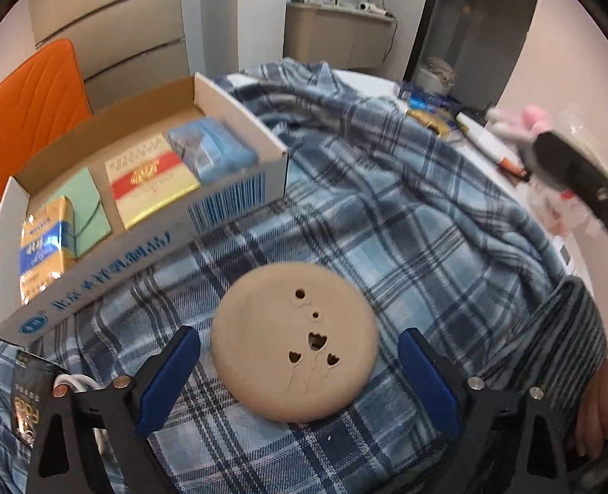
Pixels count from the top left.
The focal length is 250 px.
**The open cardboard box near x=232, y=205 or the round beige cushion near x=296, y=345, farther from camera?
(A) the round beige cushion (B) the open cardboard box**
(B) the open cardboard box

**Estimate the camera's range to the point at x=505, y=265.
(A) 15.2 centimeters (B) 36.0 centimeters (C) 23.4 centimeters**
(A) 15.2 centimeters

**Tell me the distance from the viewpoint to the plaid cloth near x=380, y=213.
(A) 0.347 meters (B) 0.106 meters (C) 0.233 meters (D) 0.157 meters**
(D) 0.157 meters

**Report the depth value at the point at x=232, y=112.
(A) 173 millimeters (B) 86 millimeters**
(A) 173 millimeters

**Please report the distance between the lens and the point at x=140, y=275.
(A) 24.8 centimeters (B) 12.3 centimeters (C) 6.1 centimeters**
(B) 12.3 centimeters

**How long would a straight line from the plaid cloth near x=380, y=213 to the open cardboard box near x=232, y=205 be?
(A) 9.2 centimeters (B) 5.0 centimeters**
(A) 9.2 centimeters

